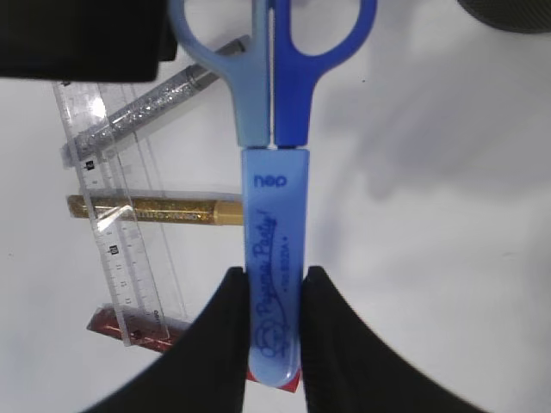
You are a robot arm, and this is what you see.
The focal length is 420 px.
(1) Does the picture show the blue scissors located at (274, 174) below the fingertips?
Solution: no
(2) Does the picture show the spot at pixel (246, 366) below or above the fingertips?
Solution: below
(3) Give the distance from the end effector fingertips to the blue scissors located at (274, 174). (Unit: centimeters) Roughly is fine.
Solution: 4
